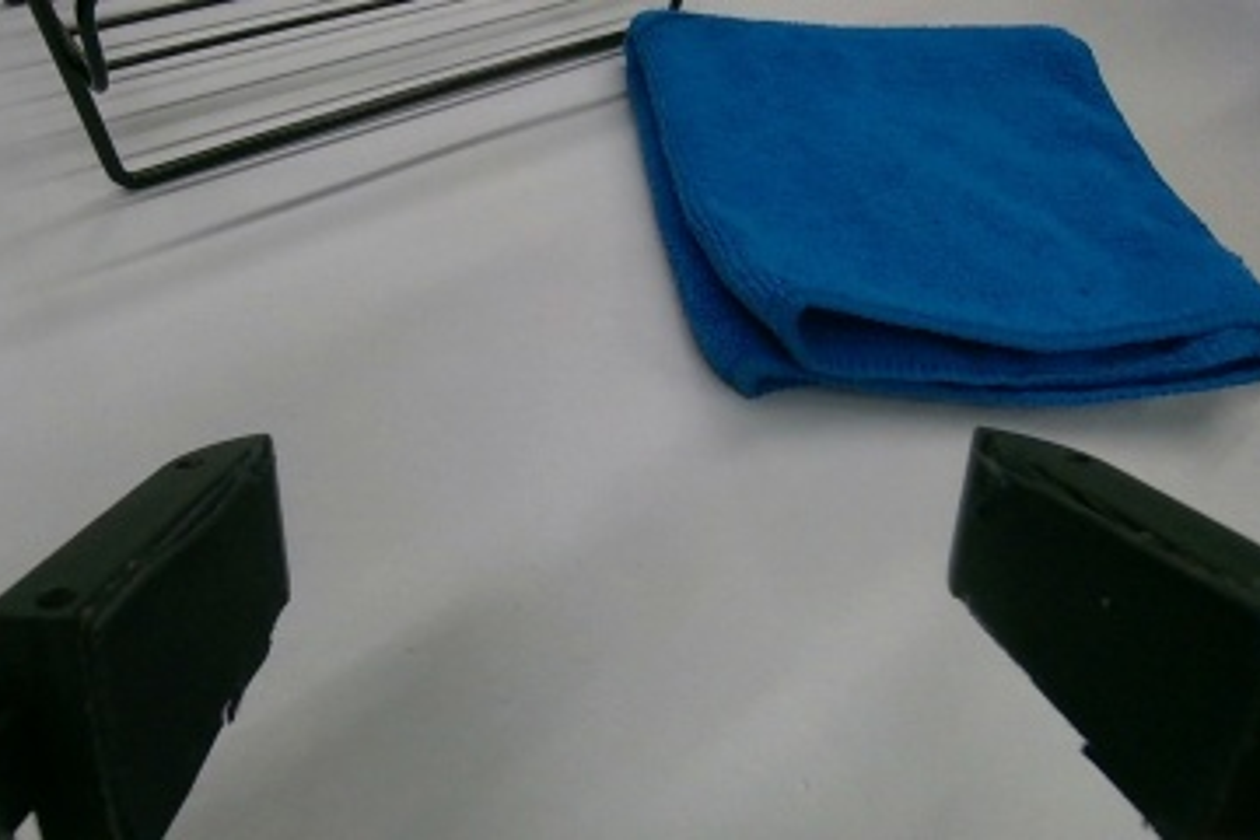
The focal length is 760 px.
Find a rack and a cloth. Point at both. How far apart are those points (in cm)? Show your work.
Rack: at (323, 89), depth ~ 23.3 cm
Cloth: at (936, 194), depth ~ 21.3 cm
Difference across the image ~ 18.3 cm
Depth difference = 23.3 - 21.3 = 2.0 cm
Total distance = sqrt(difference across the image**2 + depth difference**2) = sqrt(18.3**2 + 2.0**2) = 18.4 cm
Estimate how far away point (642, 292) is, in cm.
19.8
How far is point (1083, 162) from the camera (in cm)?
23.3
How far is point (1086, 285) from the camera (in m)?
0.20
